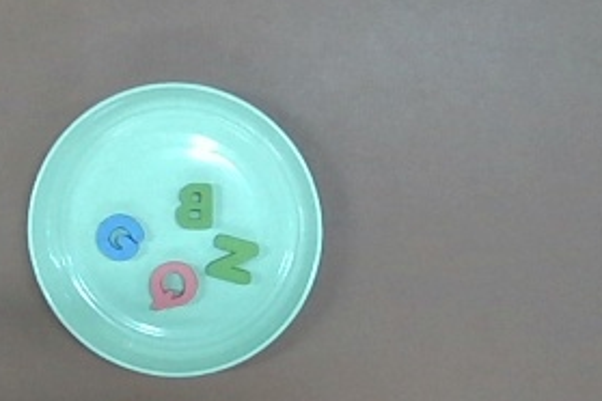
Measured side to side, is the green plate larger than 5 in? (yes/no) yes
